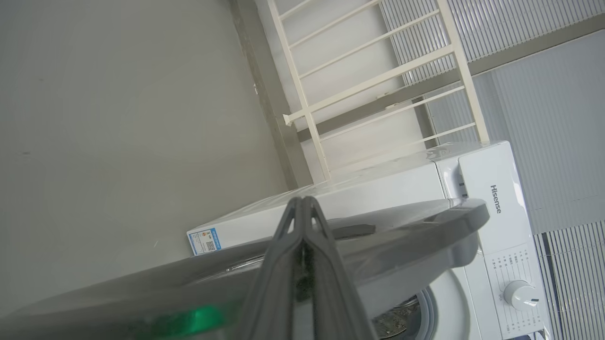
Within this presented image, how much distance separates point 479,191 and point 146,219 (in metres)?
0.807

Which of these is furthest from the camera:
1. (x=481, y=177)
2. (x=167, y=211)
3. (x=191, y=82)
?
(x=191, y=82)

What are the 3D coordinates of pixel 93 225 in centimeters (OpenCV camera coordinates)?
(-49.3, 9.9, 51.9)

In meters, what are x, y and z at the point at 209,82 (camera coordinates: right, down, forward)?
(-0.434, -0.460, 1.043)

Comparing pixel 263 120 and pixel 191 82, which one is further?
pixel 263 120

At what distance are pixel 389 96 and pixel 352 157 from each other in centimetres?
40.9

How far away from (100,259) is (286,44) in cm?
131.8

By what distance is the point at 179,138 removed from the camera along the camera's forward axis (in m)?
0.815

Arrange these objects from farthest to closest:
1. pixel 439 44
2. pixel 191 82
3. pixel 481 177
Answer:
pixel 439 44 > pixel 191 82 > pixel 481 177

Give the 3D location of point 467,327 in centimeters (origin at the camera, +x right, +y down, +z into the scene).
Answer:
(35.8, 31.8, 49.1)

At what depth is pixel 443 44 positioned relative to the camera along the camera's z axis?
1.171 metres

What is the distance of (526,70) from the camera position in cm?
115.3

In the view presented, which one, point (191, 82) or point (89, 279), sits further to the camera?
point (191, 82)

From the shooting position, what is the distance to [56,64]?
0.503 m

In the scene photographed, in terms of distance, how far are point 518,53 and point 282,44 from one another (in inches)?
50.05

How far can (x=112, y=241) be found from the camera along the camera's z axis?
0.551 meters

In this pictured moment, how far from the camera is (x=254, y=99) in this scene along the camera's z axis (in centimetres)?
141.3

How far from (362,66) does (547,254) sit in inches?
59.24

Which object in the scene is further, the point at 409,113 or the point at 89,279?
the point at 409,113

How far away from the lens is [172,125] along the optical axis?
80.1cm

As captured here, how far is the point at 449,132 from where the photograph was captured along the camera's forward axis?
1.239 m

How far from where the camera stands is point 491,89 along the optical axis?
1217 mm

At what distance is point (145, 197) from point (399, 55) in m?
1.366
